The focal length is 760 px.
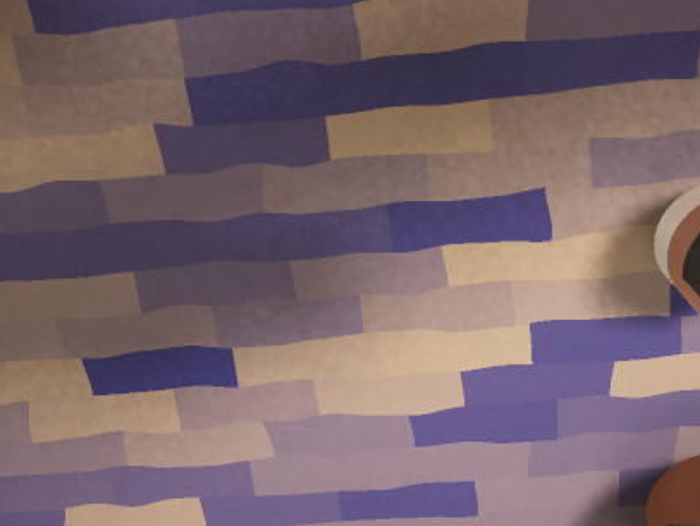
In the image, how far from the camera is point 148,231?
0.974 feet

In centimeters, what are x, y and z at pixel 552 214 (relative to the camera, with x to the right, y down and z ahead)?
(7.8, -1.9, 28.5)

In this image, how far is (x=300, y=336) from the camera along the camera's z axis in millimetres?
310

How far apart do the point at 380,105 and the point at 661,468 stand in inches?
7.78

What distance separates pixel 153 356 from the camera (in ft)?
1.039

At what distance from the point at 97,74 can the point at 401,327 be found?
0.149 metres

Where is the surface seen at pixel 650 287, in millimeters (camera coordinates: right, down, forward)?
(119, 10, 294)

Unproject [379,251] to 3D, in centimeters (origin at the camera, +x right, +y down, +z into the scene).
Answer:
(1.2, -0.4, 29.5)

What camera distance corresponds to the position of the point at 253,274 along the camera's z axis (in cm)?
30.1

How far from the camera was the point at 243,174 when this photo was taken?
28.6 cm

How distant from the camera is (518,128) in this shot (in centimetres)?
27.4

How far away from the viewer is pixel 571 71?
0.266 m

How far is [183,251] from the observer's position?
0.981ft

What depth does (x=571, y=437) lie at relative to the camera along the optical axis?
0.321m
